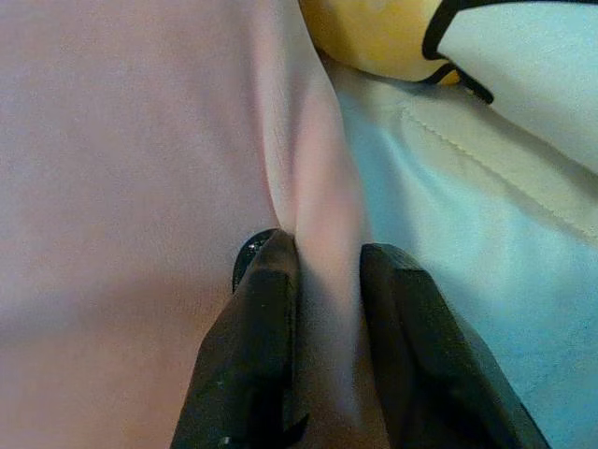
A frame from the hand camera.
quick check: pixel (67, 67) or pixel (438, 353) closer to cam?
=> pixel (438, 353)
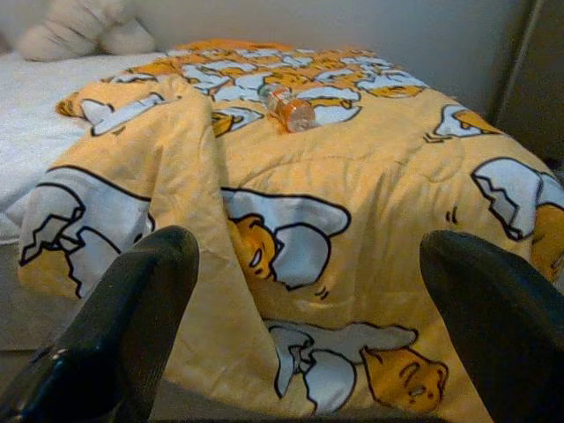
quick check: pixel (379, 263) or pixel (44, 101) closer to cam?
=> pixel (379, 263)
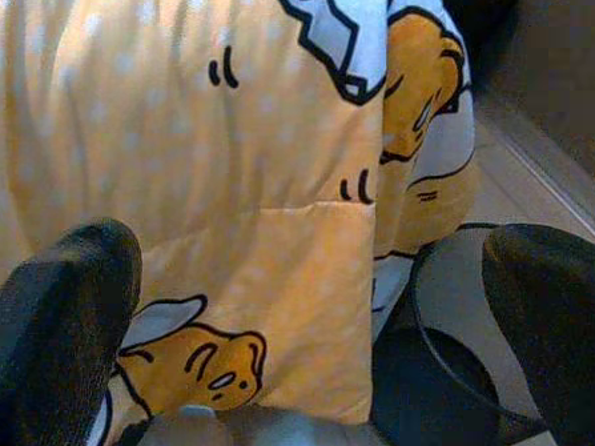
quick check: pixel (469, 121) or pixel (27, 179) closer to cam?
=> pixel (27, 179)
